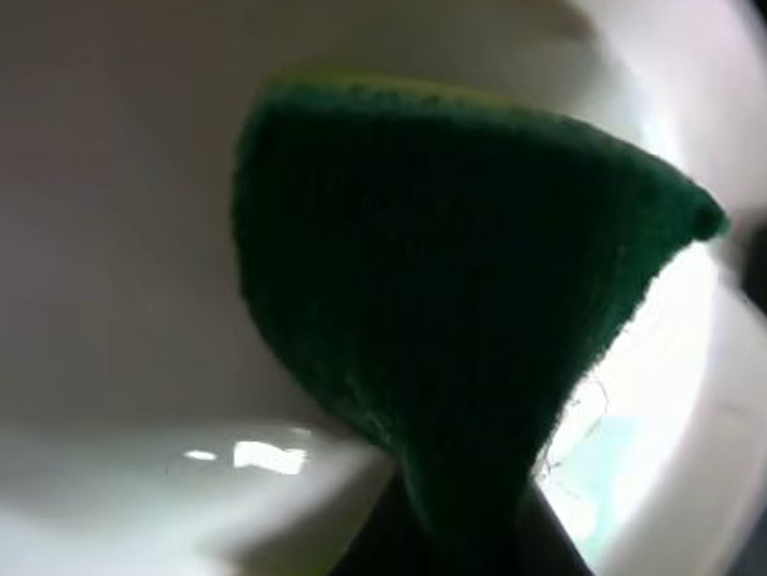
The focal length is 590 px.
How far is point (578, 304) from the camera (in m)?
0.077
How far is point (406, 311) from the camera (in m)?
0.076
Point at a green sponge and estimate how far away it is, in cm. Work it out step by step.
Location: (462, 231)
Endpoints: (241, 144), (578, 378)
Size in pixels = sqrt((578 - 241)^2 + (378 - 144)^2) = 410 px
Actual size ≈ 5.5 cm
Depth = focal length * actual size / size in pixels = 590 * 5.5 / 410 = 7.9 cm
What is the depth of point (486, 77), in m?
0.094
